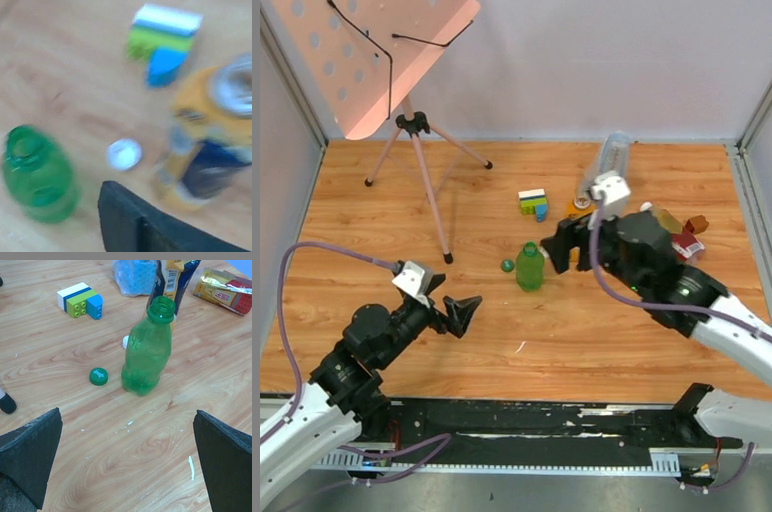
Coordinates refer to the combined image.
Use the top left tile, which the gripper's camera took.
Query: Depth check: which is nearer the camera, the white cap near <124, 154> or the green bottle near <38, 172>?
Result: green bottle
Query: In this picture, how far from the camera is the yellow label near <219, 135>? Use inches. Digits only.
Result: 10.5
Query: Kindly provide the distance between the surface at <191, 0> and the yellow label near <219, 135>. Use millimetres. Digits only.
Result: 300
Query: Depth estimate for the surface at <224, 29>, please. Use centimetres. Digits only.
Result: 50.3
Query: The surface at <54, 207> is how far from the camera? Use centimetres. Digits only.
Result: 33.1
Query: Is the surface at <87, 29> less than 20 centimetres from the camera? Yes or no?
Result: No
